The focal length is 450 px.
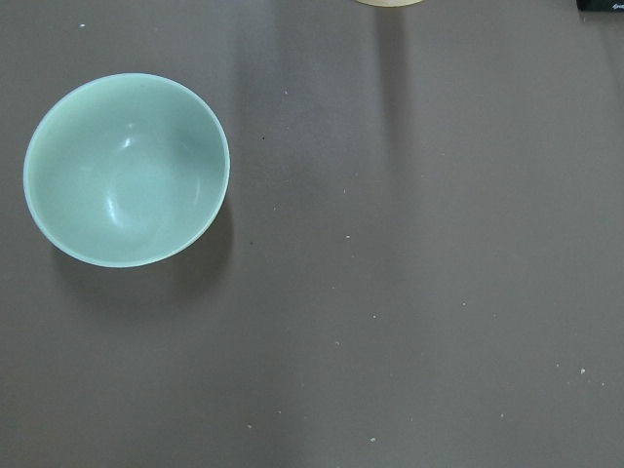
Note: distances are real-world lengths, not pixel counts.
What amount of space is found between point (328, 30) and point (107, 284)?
0.28 metres

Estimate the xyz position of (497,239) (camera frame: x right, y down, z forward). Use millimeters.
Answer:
(146, 5, 357)

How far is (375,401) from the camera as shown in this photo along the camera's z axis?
329 mm

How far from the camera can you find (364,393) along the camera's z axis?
33.0 cm

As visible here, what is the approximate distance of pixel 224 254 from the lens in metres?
0.35

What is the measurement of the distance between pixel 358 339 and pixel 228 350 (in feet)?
0.32

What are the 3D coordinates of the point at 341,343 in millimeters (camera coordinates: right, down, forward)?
(21, 83, 336)

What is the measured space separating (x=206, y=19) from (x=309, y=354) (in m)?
0.29

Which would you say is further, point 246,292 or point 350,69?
point 350,69

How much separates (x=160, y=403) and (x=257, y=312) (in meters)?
0.09

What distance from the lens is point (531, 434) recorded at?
1.080 ft

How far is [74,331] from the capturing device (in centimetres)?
33.1

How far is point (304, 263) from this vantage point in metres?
0.35

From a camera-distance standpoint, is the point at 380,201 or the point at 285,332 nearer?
the point at 285,332

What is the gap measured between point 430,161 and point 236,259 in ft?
0.57

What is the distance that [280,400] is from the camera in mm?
327

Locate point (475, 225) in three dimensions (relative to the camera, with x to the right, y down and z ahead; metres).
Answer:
(0.129, -0.005, 0.359)

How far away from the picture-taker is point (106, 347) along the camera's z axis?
1.081ft

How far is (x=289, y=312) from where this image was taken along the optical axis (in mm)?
340

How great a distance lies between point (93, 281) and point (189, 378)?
10.4 centimetres
